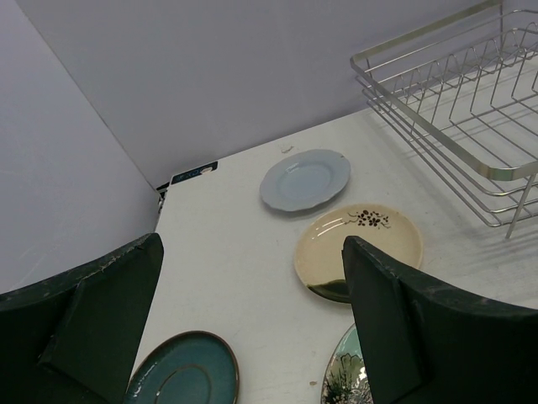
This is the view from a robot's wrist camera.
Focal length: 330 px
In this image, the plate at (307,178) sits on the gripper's right.
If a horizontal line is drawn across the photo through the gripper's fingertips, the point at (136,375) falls below it.
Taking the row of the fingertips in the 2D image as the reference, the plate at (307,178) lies above it.
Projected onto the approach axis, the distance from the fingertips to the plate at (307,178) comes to 0.30 meters.
